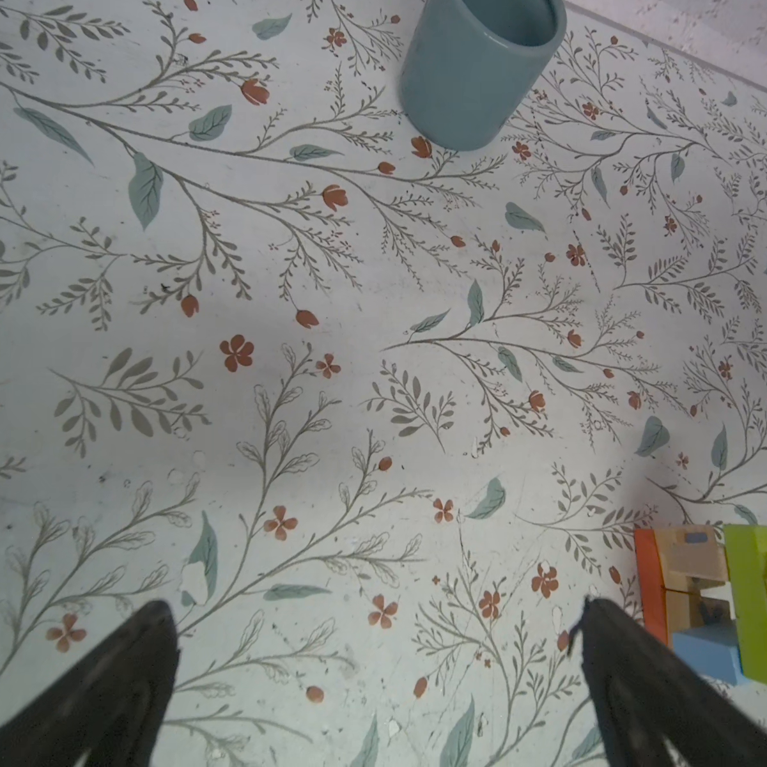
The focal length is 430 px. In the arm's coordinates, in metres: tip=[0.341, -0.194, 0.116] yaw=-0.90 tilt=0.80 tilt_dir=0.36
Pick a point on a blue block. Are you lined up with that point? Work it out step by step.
Blue block: at (707, 645)
Where the gripper would land if lowered vertically: (305, 570)
Gap right in the picture ≈ 0.179 m
Gap up in the picture ≈ -0.033 m
Picture right, in the arm's axes = (cos(yaw), sin(yaw)) = (cos(-0.90), sin(-0.90)) = (0.622, -0.783)
Picture up, in the arm's axes = (-sin(yaw), cos(yaw)) = (0.783, 0.622)
Move = gap right × picture right + gap up × picture up = 0.179 × (0.622, -0.783) + (-0.033) × (0.783, 0.622) = (0.085, -0.161) m
New position = tip + move = (0.341, -0.194) + (0.085, -0.161) = (0.426, -0.355) m
Length of the move = √(0.085² + (-0.161)²) = 0.182 m
Lined up (within 0.02 m)? 0.182 ≥ 0.02, so no
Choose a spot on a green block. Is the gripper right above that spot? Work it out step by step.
Green block: at (762, 550)
Where the gripper would land if lowered vertically: (305, 570)
Gap right in the picture ≈ 0.189 m
Gap up in the picture ≈ 0.007 m
Picture right, in the arm's axes = (cos(yaw), sin(yaw)) = (cos(-0.90), sin(-0.90)) = (0.622, -0.783)
Picture up, in the arm's axes = (-sin(yaw), cos(yaw)) = (0.783, 0.622)
Move = gap right × picture right + gap up × picture up = 0.189 × (0.622, -0.783) + 0.007 × (0.783, 0.622) = (0.123, -0.144) m
New position = tip + move = (0.341, -0.194) + (0.123, -0.144) = (0.464, -0.338) m
Length of the move = √(0.123² + (-0.144)²) = 0.189 m
Lined up (within 0.02 m)? 0.189 ≥ 0.02, so no
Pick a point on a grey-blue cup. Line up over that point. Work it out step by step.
Grey-blue cup: at (481, 49)
Where the gripper would land if lowered vertically: (305, 570)
Gap right in the picture ≈ 0.069 m
Gap up in the picture ≈ 0.237 m
Picture right, in the arm's axes = (cos(yaw), sin(yaw)) = (cos(-0.90), sin(-0.90)) = (0.622, -0.783)
Picture up, in the arm's axes = (-sin(yaw), cos(yaw)) = (0.783, 0.622)
Move = gap right × picture right + gap up × picture up = 0.069 × (0.622, -0.783) + 0.237 × (0.783, 0.622) = (0.228, 0.093) m
New position = tip + move = (0.341, -0.194) + (0.228, 0.093) = (0.569, -0.101) m
Length of the move = √(0.228² + 0.093²) = 0.246 m
Lined up before the move (within 0.02 m)? 0.246 ≥ 0.02, so no
